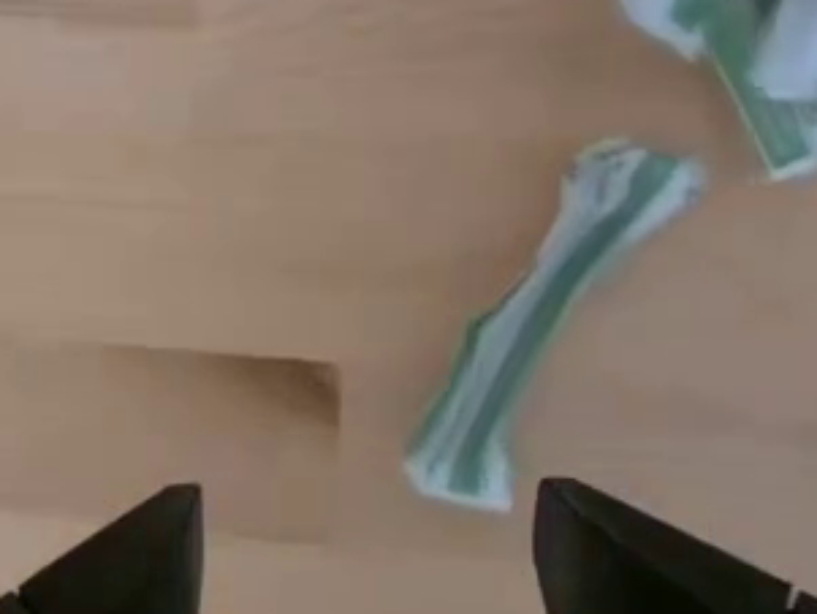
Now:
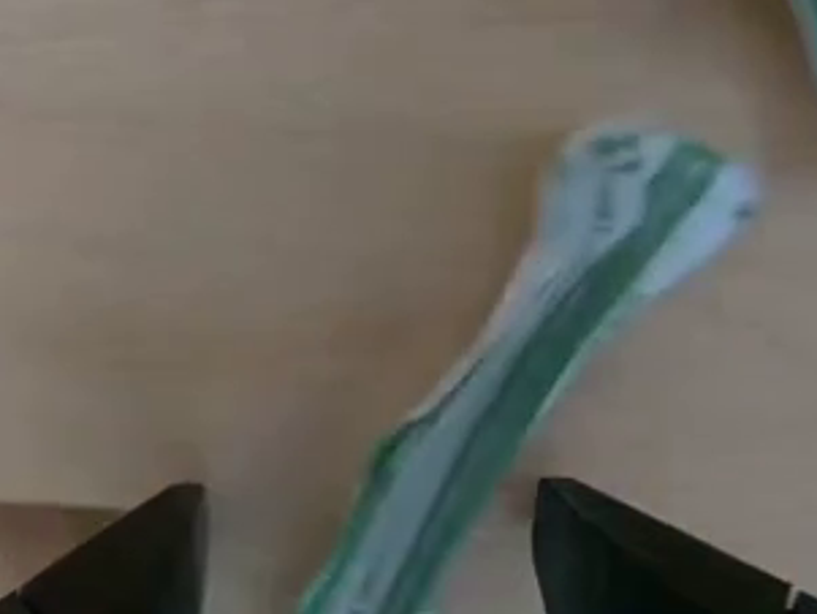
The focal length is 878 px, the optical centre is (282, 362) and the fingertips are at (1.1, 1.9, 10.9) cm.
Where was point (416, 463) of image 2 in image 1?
[491, 336]
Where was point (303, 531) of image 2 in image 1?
[424, 373]
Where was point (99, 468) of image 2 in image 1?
[311, 337]
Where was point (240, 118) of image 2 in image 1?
[391, 142]
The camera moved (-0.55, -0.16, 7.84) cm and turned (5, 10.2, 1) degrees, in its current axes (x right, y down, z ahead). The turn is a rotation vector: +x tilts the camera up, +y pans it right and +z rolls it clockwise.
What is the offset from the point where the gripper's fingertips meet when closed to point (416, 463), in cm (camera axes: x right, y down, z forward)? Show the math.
In image 1: (491, 336)
Lens distortion: small
Without the rotation = (491, 336) rotated by (-5, -10.2, -1) degrees = (331, 410)
Parallax in x = 331 - 416 = -85 px
Pixels from centre = 331 - 282 = 49 px
Depth = (focal length · move right - pixels from centre · move ahead) / parallax = (878 · (-0.55) - 49 · 7.84) / (-85) = (-482.9 - 384.16) / (-85) = -867.06 / (-85) = 10.2 cm
Right of the camera = (x - centre x) · depth / focal length = (416 - 282) · 10.2 / 878 = 1.6 cm
Down from the camera = (y - centre y) · depth / focal length = (463 - 362) · 10.2 / 878 = 1.2 cm
From the fingertips = (right, down, depth) - fingertips = (1.6, 1.2, 10.2) - (1.1, 1.9, 10.9) = (0.5, -0.7, -0.7) cm
Between the fingers? yes
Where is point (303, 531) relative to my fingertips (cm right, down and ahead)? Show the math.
In image 1: (424, 373)
Lens distortion: small
Without the rotation = (424, 373) rotated by (-5, -10.2, -1) degrees = (268, 448)
Parallax in y = 448 - 531 = -83 px
Pixels from centre = 448 - 362 = 86 px
Depth = (focal length · move down - pixels from centre · move ahead) / parallax = (878 · (-0.16) - 86 · 7.84) / (-83) = (-140.48 - 674.24) / (-83) = -814.72 / (-83) = 9.8 cm
Right of the camera = (x - centre x) · depth / focal length = (303 - 282) · 9.8 / 878 = 0.2 cm
Down from the camera = (y - centre y) · depth / focal length = (531 - 362) · 9.8 / 878 = 1.9 cm
From the fingertips = (right, down, depth) - fingertips = (0.2, 1.9, 9.8) - (1.1, 1.9, 10.9) = (-0.9, 0.0, -1.1) cm
Between the fingers? yes
